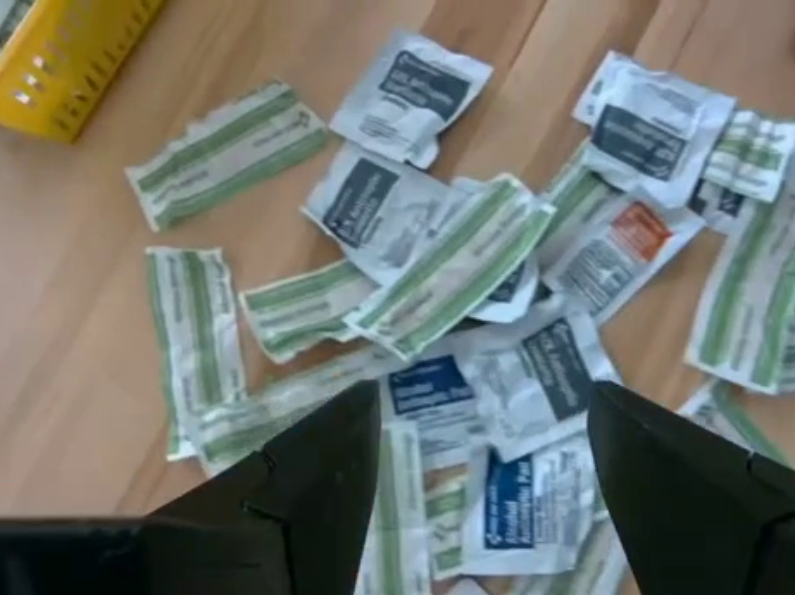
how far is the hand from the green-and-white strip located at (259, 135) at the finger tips 7.1 inches
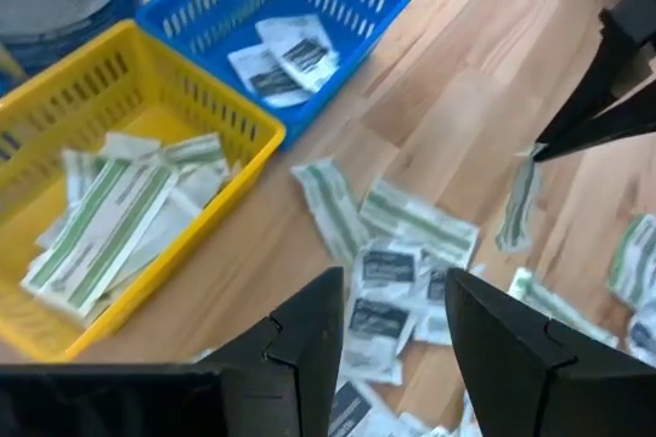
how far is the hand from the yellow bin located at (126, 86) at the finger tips 8.8 inches
